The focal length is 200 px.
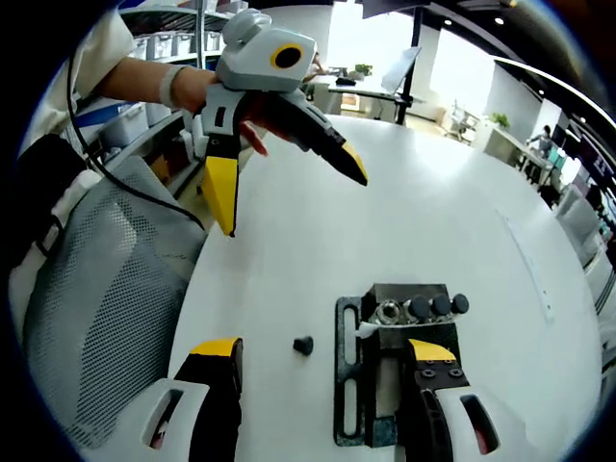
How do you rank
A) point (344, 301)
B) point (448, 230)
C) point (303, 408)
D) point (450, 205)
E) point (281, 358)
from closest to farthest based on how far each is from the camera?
1. point (303, 408)
2. point (281, 358)
3. point (344, 301)
4. point (448, 230)
5. point (450, 205)

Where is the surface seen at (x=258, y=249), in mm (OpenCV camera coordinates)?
(-72, 7, 242)

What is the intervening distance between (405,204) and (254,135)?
25.0cm

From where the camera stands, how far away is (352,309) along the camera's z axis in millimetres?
199

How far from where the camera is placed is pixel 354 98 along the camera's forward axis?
11.617 feet

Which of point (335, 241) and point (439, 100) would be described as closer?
point (335, 241)

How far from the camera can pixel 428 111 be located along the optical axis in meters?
3.349

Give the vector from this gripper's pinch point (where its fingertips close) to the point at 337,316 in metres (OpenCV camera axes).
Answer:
(0.016, 0.009, 0.065)

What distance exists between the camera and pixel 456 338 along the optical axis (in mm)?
138

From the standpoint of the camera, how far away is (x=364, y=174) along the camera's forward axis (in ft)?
0.647

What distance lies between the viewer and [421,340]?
0.138 metres

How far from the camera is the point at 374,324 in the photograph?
146 millimetres

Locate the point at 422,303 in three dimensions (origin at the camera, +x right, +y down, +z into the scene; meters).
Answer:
(0.082, 0.046, 0.139)

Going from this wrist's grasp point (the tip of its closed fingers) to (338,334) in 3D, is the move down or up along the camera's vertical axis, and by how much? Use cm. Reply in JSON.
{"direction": "down", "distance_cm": 2.3}

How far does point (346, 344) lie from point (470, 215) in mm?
333

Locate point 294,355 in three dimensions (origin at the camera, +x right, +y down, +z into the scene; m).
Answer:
(-0.021, 0.103, 0.168)

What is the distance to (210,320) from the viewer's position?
0.594ft

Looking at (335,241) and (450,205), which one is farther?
(450,205)

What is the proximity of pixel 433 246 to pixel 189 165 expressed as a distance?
6.362 ft

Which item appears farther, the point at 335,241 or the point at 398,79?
the point at 398,79

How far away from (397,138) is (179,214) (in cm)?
57.5

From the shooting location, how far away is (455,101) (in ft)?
8.892

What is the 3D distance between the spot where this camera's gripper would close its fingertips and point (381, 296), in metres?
0.066

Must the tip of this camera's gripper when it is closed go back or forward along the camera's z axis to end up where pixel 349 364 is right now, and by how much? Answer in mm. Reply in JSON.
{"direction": "forward", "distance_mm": 37}

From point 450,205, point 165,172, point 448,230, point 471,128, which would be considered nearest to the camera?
point 448,230

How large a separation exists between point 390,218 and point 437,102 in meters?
4.856

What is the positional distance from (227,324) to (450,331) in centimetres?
21.3
